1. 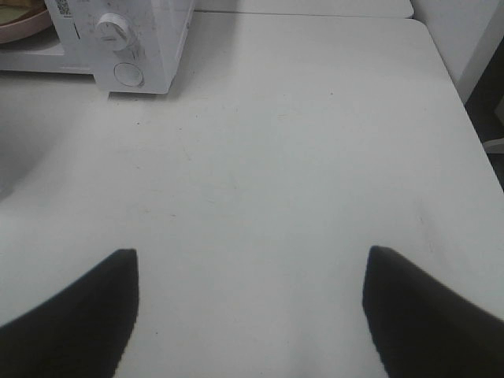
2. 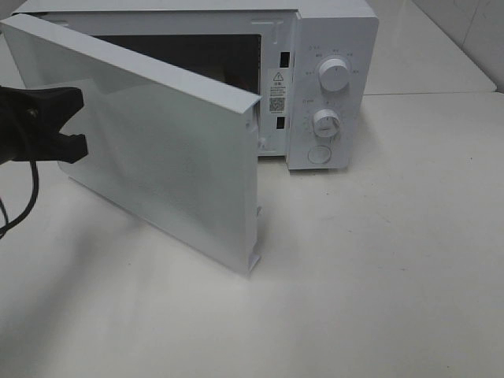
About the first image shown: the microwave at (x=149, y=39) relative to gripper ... 11.0 cm to the left, 5.4 cm up, 38.5 cm forward
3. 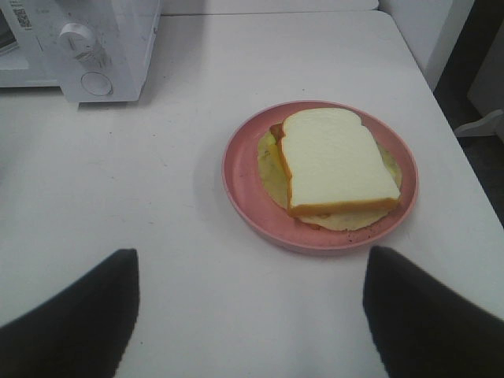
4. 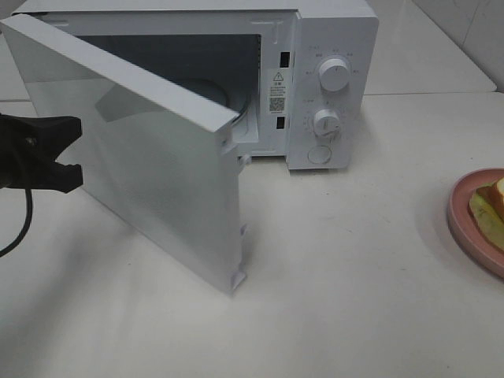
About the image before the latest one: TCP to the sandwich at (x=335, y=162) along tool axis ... 27.5 cm
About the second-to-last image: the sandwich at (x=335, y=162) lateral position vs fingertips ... 9.0 cm to the right
